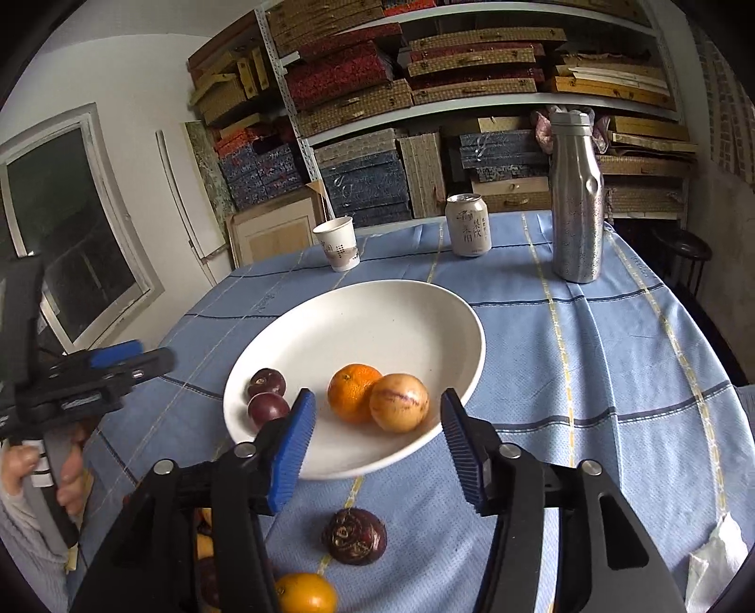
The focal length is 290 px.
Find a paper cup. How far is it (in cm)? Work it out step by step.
Position in the image: (336, 244)
Edges: (323, 252), (355, 237)
Size in pixels = sqrt((355 - 323)**2 + (252 - 237)**2) = 35 px
Real size ~ 6.1 cm
Depth = focal length * real size / size in pixels = 290 * 6.1 / 35 = 50.5 cm
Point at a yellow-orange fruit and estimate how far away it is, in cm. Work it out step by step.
Position in the image: (399, 401)
Edges: (368, 403), (430, 403)
Size in pixels = 430 - 368 = 62 px
Real size ~ 4.3 cm
Depth = focal length * real size / size in pixels = 290 * 4.3 / 62 = 20.1 cm
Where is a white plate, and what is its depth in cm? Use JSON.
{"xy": [377, 310], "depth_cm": 35.1}
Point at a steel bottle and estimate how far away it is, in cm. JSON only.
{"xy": [576, 198], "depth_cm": 25.6}
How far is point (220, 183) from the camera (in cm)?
142.2
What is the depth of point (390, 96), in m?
0.95
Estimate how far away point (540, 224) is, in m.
0.45
